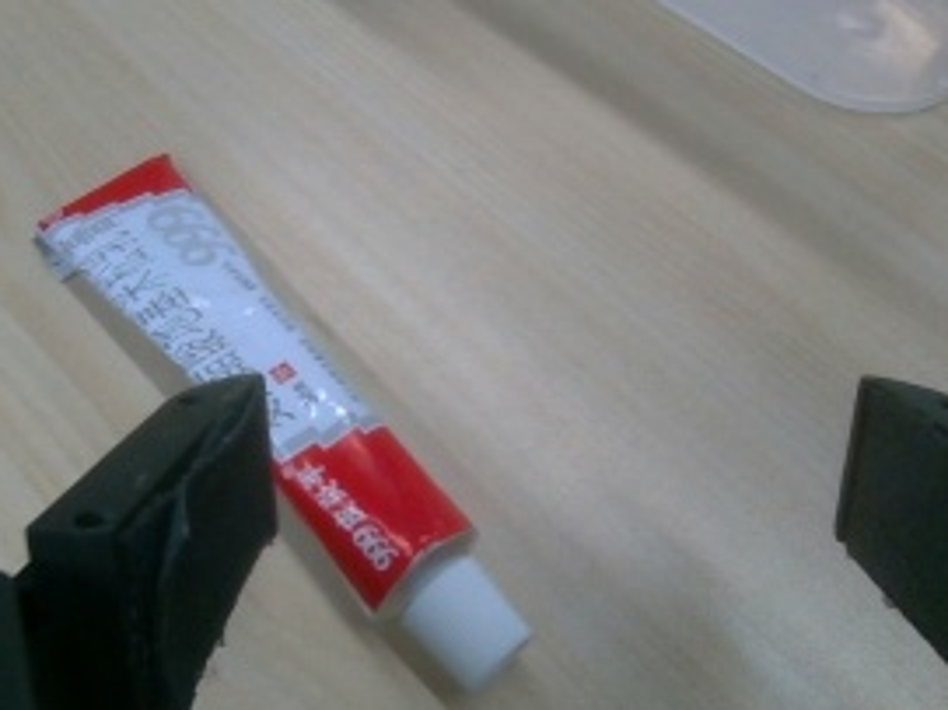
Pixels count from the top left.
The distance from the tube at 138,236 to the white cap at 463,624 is 10cm.
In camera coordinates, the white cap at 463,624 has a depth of 11cm.
